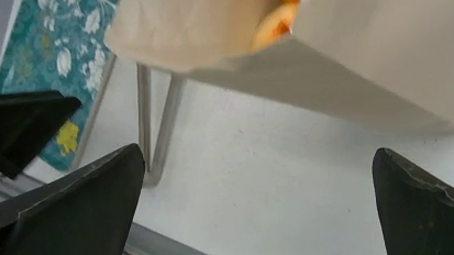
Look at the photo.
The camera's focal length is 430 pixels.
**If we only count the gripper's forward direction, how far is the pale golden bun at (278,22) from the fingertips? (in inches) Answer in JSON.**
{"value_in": 5.7}

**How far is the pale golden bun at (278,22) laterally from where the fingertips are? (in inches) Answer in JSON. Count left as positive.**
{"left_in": -0.3}

